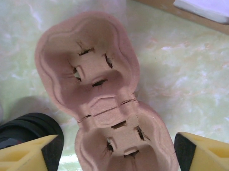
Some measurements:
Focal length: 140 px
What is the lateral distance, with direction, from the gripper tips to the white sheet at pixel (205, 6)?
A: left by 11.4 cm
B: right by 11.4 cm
B

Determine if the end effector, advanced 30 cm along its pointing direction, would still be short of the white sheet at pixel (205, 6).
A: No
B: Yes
A

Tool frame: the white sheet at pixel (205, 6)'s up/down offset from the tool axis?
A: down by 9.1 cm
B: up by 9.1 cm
B

